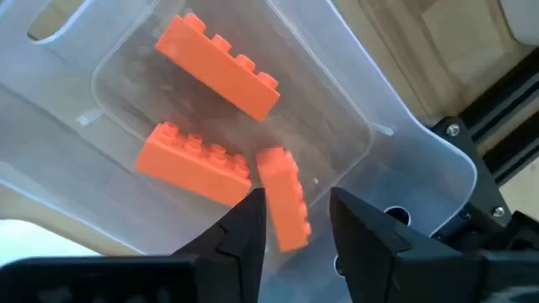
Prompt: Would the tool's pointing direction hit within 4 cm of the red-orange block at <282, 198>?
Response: yes

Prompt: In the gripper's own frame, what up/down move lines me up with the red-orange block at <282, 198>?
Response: 2.9 cm down

